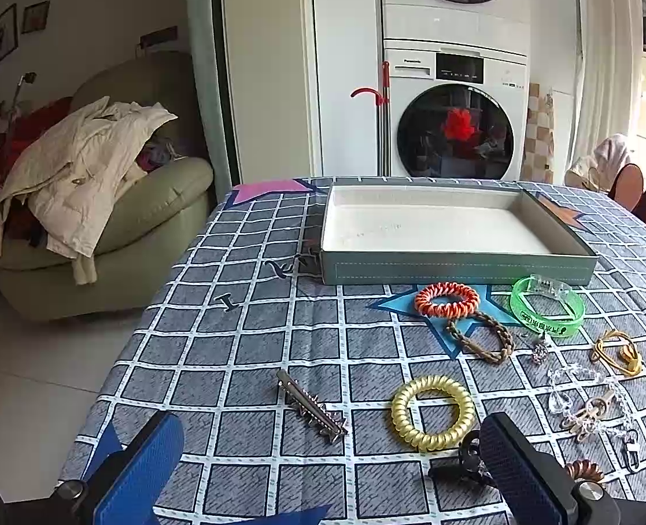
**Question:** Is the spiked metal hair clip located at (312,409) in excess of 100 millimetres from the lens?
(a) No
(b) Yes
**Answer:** b

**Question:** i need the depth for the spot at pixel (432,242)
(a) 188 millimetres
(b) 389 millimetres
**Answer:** b

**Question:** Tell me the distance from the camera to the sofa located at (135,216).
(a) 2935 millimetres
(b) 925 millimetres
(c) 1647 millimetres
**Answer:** b

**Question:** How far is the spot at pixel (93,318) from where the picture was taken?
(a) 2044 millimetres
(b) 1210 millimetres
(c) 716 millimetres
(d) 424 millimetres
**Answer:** b

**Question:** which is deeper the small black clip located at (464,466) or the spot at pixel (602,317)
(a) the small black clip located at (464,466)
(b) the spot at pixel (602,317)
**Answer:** b

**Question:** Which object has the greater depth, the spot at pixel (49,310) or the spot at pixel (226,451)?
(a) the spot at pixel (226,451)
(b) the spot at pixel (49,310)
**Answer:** b

